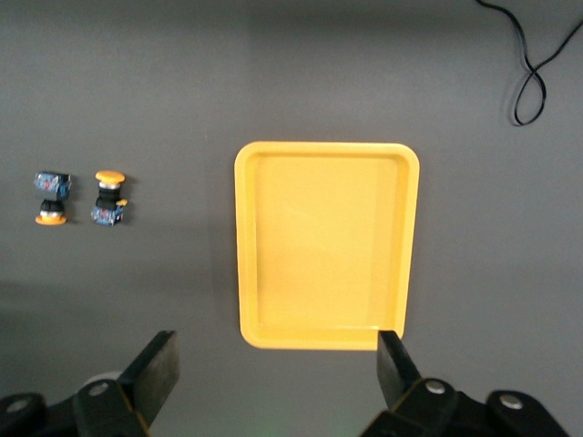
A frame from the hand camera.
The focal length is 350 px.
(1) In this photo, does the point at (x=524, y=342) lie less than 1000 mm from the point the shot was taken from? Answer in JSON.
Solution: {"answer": true}
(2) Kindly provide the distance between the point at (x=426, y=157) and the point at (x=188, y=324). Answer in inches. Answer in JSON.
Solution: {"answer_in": 18.9}
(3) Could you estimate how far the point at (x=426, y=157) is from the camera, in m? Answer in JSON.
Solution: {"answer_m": 0.529}
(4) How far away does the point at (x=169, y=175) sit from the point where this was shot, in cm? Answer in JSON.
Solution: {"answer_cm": 54.6}
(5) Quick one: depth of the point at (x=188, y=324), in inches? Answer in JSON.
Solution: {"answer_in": 24.1}
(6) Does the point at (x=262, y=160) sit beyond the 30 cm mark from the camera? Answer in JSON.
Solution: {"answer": true}
